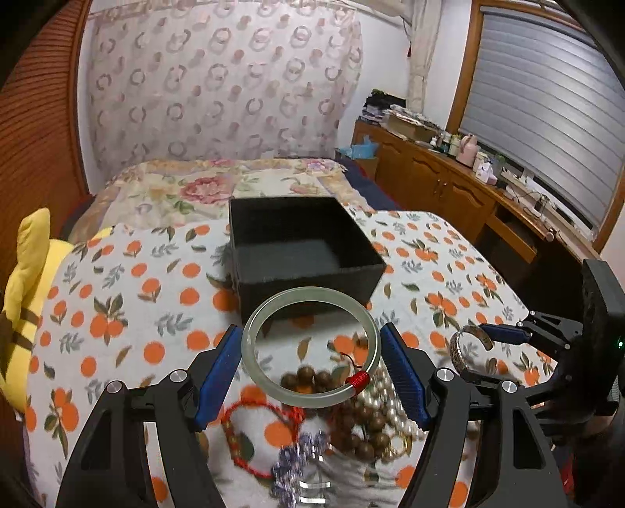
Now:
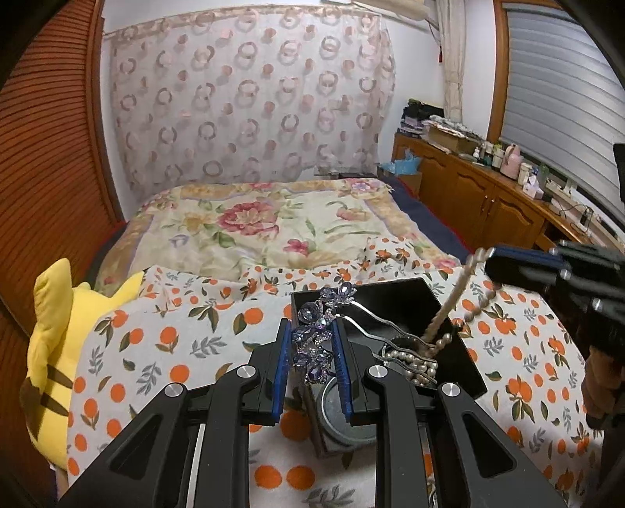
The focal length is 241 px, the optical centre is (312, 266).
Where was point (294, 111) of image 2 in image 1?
[259, 96]
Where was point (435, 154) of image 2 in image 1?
[393, 140]
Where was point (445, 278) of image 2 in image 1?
[369, 216]
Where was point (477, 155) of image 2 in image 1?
[434, 143]
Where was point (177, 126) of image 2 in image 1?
[147, 105]
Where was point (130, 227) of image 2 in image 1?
[99, 198]
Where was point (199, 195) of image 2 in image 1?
[163, 170]
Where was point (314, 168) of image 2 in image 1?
[274, 150]
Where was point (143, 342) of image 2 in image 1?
[112, 253]
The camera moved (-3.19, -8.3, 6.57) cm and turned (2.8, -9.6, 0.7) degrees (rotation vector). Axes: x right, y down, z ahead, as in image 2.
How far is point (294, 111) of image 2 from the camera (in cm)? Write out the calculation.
Match in image 1: (259, 96)
Lens distortion: too large to triangulate
Depth ~ 158.9 cm
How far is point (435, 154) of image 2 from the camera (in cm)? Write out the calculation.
Match in image 1: (393, 140)
Lens distortion: too large to triangulate
Depth ~ 149.0 cm
